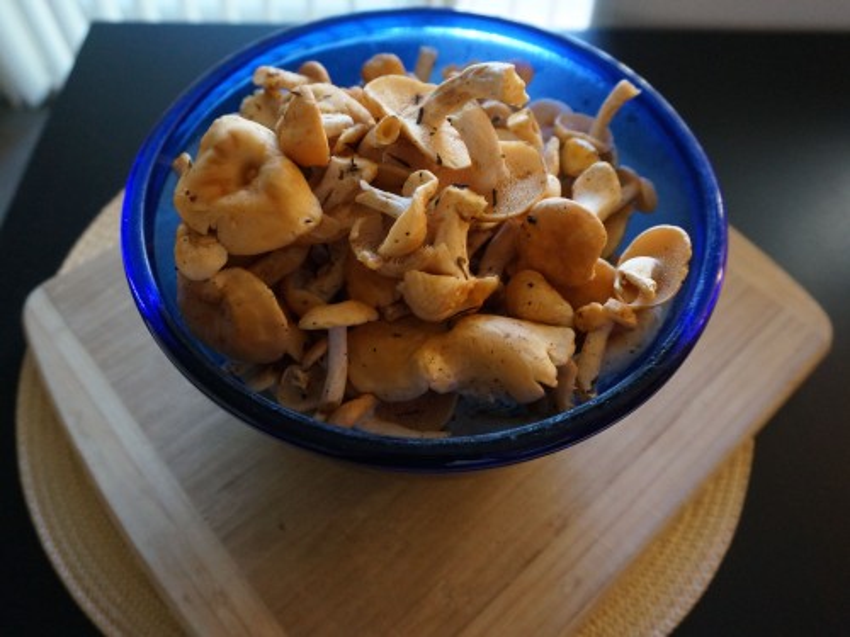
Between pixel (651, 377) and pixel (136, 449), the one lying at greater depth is pixel (136, 449).
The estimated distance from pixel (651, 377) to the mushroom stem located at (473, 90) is 5.3 inches.
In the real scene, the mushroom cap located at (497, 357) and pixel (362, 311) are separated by 2.2 inches, point to point.
